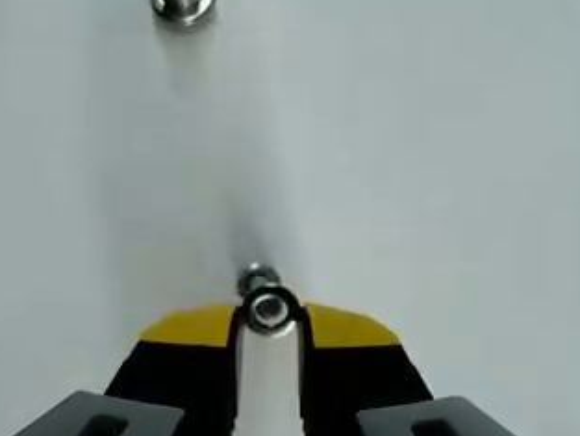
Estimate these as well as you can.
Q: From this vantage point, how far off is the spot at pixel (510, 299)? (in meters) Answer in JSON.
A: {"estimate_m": 0.205}
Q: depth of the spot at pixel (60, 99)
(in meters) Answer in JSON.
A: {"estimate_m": 0.177}
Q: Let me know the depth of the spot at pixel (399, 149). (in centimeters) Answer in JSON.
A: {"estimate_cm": 19.9}
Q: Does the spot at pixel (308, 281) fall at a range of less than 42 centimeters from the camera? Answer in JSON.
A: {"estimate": true}
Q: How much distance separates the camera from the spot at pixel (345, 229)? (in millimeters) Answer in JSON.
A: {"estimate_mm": 194}
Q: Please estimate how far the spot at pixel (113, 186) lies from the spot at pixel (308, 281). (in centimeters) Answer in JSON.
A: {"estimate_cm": 10.6}
